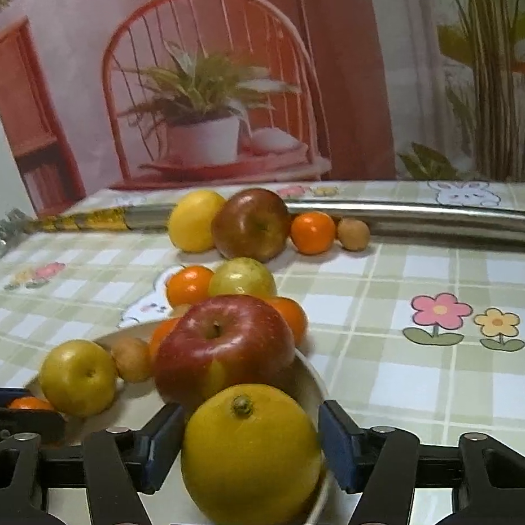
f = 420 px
1. In a swap of the red-brown apple at x=231, y=338 and the small orange at x=313, y=231, is the red-brown apple at x=231, y=338's trip across the image toward the left or right?
[a] left [b] right
[b]
2. Pick the item nearer the photo's left edge: the small orange at x=313, y=231 or the lemon at x=190, y=218?
[a] the lemon [b] the small orange
[a]
3. If y counts upward from the bottom of the image, does max(y of the red-brown apple at x=231, y=338, y of the small orange at x=313, y=231) equal the y of the red-brown apple at x=231, y=338?
[a] no [b] yes
[a]
